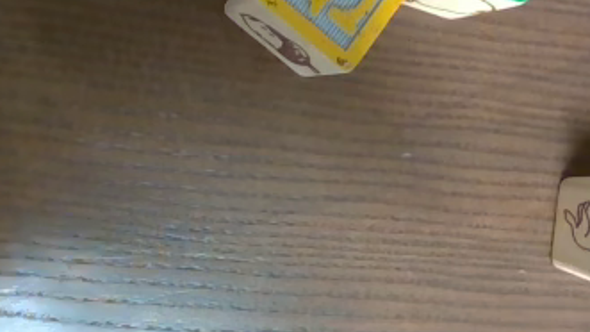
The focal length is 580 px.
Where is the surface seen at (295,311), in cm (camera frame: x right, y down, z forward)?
(-0.1, 4.4, 17.4)

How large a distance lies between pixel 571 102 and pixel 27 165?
16.6cm

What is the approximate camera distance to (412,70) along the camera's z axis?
177mm

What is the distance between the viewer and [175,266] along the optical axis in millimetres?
161

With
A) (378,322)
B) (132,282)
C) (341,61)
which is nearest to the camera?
(341,61)

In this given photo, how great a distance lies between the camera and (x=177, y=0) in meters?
0.15

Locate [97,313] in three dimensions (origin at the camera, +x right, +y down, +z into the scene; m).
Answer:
(-0.055, 0.041, 0.155)

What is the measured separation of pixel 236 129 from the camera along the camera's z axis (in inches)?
6.37

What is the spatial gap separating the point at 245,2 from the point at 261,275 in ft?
0.25

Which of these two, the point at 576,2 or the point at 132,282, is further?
the point at 576,2

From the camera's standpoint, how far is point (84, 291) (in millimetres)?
153

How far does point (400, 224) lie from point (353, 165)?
24 millimetres

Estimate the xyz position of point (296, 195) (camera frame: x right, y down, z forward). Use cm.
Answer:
(0.0, 0.9, 17.0)

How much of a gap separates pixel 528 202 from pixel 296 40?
4.05 inches

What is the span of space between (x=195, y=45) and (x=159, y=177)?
0.04 metres

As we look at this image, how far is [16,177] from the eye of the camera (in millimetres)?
144

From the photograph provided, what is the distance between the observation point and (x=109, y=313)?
0.511ft

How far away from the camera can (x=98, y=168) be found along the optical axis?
5.93 inches

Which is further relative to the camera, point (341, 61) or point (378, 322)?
point (378, 322)

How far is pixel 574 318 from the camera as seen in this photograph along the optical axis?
0.682ft

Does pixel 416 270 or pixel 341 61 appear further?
pixel 416 270

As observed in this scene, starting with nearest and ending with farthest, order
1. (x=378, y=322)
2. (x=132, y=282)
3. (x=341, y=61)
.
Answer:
(x=341, y=61), (x=132, y=282), (x=378, y=322)

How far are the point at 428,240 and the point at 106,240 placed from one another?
0.322 ft
